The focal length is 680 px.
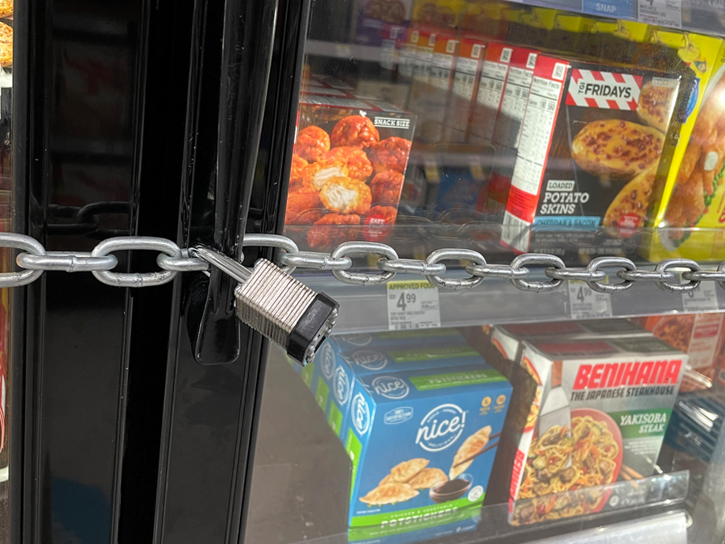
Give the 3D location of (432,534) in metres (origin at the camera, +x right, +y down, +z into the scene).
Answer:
(0.13, 0.50, 1.30)

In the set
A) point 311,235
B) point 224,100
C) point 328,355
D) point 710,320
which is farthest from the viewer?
point 710,320

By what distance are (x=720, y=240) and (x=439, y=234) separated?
0.59 metres

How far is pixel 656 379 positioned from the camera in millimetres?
1402

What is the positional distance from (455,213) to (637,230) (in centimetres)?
36

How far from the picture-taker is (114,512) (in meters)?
0.77

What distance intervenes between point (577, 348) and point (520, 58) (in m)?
0.57

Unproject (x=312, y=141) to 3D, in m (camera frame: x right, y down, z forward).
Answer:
(-0.07, -0.19, 1.01)

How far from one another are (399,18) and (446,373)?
60 centimetres

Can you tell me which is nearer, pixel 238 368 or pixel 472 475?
pixel 238 368

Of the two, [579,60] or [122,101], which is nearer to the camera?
[122,101]

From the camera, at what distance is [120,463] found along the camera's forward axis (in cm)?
75

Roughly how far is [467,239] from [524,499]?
605mm

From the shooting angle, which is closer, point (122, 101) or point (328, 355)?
point (122, 101)

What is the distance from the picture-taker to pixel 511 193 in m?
1.17

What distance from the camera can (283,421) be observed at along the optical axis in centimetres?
124

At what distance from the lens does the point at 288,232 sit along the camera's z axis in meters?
1.00

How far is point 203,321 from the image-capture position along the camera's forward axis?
631 millimetres

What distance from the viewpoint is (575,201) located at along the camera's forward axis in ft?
3.86

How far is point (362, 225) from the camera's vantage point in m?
1.08

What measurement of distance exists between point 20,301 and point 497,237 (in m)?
0.75

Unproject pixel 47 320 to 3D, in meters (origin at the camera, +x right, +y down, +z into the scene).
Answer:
(-0.31, 0.05, 0.66)

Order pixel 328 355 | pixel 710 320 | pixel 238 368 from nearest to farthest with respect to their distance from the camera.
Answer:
pixel 238 368
pixel 328 355
pixel 710 320
